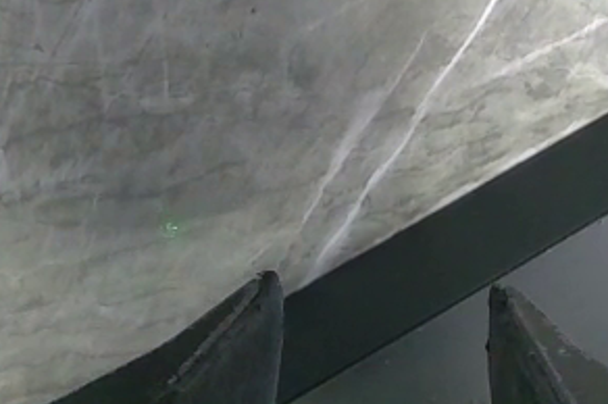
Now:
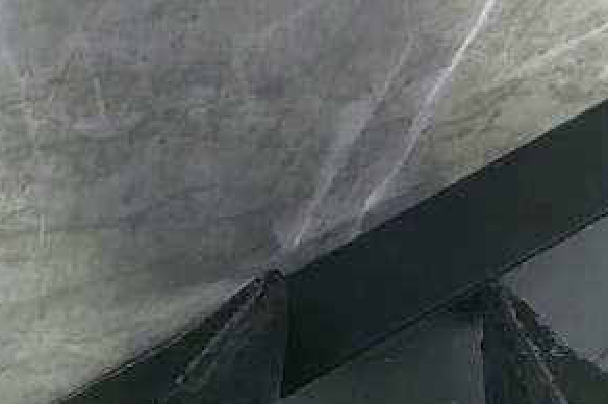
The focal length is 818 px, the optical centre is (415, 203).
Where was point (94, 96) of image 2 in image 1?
[161, 76]
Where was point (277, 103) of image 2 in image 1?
[309, 89]
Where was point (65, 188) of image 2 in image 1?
[122, 158]
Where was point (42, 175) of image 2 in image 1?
[105, 146]
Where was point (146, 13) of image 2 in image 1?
[216, 6]
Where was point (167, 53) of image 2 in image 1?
[227, 41]
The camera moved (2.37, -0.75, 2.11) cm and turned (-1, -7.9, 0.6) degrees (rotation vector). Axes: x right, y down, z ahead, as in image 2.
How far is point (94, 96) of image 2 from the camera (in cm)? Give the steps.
Same point in image 1: (161, 76)
Lens distortion: small
Without the rotation = (161, 76) rotated by (1, 7.9, -0.6) degrees = (278, 68)
Shift in x = 278 - 94 = 184 px
Pixels from centre = 278 - 415 = -137 px
Depth = (focal length * move right - pixels from centre * move ahead) / shift = (818 * 2.37 - (-137) * 2.11) / 184 = (1938.66 - (-289.07)) / 184 = 2227.73 / 184 = 12.1 cm
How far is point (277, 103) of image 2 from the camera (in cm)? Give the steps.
Same point in image 1: (309, 89)
Lens distortion: small
Without the rotation = (309, 89) rotated by (1, 7.9, -0.6) degrees = (421, 76)
Shift in x = 421 - 277 = 144 px
Pixels from centre = 421 - 415 = 6 px
Depth = (focal length * move right - pixels from centre * move ahead) / shift = (818 * 2.37 - 6 * 2.11) / 144 = (1938.66 - 12.66) / 144 = 1926 / 144 = 13.4 cm
